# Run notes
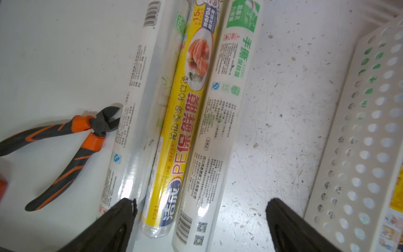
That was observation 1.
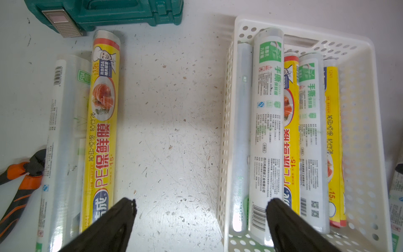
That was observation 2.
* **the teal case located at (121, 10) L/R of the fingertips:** left
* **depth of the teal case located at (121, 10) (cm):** 24
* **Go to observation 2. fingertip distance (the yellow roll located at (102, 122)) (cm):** 21
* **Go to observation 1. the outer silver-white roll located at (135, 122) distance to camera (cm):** 15
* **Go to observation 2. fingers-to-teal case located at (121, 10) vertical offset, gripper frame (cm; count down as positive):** -14
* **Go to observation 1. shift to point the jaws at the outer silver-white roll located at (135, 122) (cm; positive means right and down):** (-7, -2)
